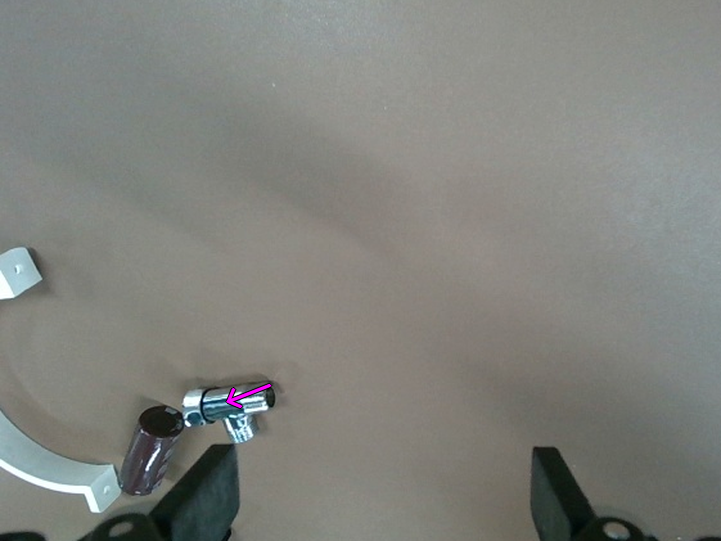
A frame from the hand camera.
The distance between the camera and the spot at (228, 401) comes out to 32.6 cm.
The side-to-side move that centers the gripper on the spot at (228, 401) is 11.3 cm left.
